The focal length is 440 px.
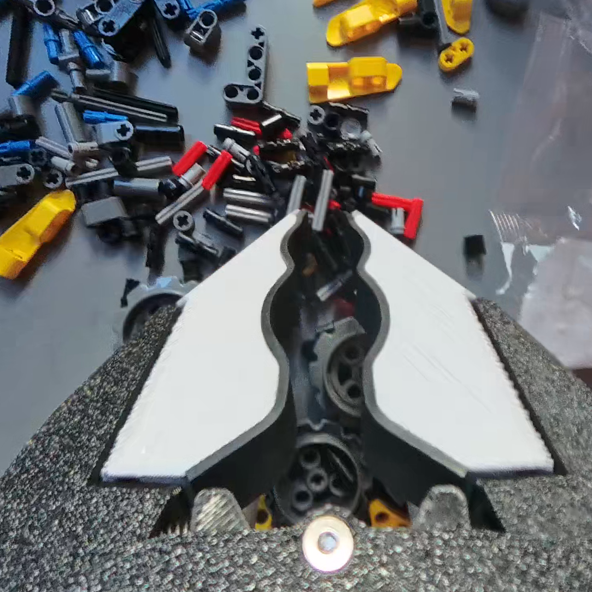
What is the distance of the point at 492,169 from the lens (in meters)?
0.170

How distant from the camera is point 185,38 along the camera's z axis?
0.166m

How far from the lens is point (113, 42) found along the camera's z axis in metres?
0.164

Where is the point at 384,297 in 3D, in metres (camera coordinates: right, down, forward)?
(0.020, 0.000, 0.097)

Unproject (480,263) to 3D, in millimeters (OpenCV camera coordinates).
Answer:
(75, -14, 171)

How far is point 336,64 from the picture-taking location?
0.167 meters

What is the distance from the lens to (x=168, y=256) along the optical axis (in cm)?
17.3

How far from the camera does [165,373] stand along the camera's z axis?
82 mm

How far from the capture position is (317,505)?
0.526 ft

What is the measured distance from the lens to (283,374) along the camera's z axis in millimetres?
80

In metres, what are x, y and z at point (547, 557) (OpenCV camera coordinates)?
(0.029, 0.030, 0.051)

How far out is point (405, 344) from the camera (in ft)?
0.278
